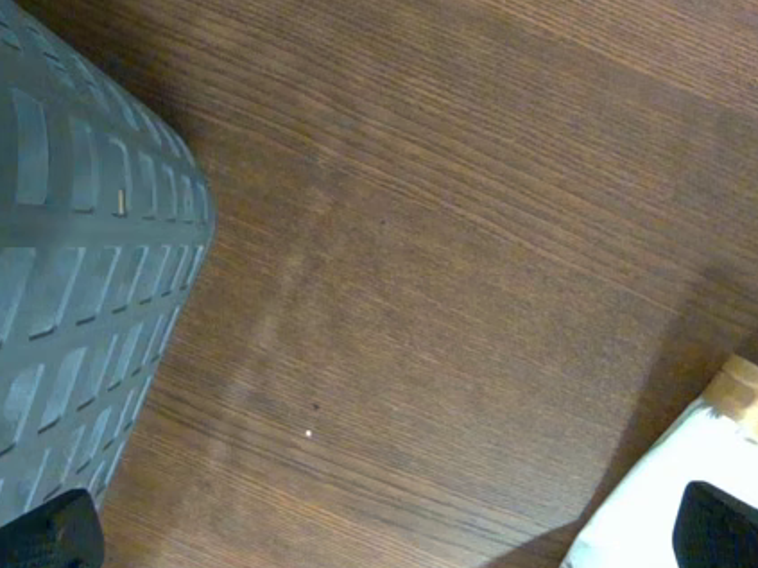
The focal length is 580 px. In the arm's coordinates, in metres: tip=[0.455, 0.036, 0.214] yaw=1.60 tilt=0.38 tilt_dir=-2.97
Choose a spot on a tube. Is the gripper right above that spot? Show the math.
Tube: at (742, 430)
Where the gripper would land: (414, 343)
Offset right in the image ≈ 0.152 m
Offset up in the image ≈ -0.032 m
Image right, in the arm's axes = (cos(yaw), sin(yaw)) = (cos(1.60), sin(1.60)) = (-0.029, 1.000)
Image up, in the arm's axes = (-sin(yaw), cos(yaw)) = (-1.000, -0.029)
Move = offset right × image right + offset up × image up = 0.152 × (-0.029, 1.000) + (-0.032) × (-1.000, -0.029) = (0.028, 0.153) m
New position = tip + move = (0.455, 0.036) + (0.028, 0.153) = (0.483, 0.189) m
Length of the move = √(0.028² + 0.153²) = 0.156 m
Lined up (within 0.02 m)? 0.156 ≥ 0.02, so no
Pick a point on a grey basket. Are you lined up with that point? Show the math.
Grey basket: at (18, 219)
Where the gripper would land: (414, 343)
Offset right in the image ≈ -0.083 m
Offset up in the image ≈ 0.051 m
Image right, in the arm's axes = (cos(yaw), sin(yaw)) = (cos(1.60), sin(1.60)) = (-0.029, 1.000)
Image up, in the arm's axes = (-sin(yaw), cos(yaw)) = (-1.000, -0.029)
Move = offset right × image right + offset up × image up = -0.083 × (-0.029, 1.000) + 0.051 × (-1.000, -0.029) = (-0.049, -0.084) m
New position = tip + move = (0.455, 0.036) + (-0.049, -0.084) = (0.406, -0.048) m
Length of the move = √((-0.049)² + (-0.084)²) = 0.097 m
Lined up (within 0.02 m)? 0.097 ≥ 0.02, so no
